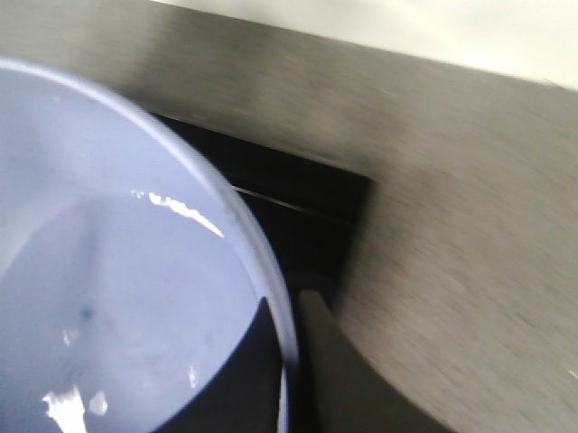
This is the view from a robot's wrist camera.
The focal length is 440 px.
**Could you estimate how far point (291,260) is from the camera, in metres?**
0.330 m

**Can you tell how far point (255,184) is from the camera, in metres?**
0.350 m

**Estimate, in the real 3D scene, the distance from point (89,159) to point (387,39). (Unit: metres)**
0.294 m

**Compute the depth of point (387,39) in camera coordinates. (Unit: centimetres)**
36.5 cm

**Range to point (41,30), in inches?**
17.2 in

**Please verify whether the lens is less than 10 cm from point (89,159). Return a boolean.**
false

